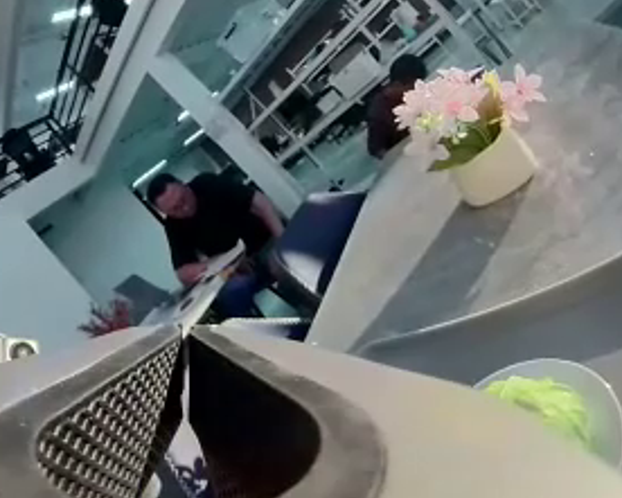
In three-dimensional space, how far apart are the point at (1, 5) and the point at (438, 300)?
~231.0 inches.
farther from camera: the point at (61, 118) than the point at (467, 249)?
Yes.
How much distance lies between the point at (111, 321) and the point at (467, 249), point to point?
~46.6 inches.
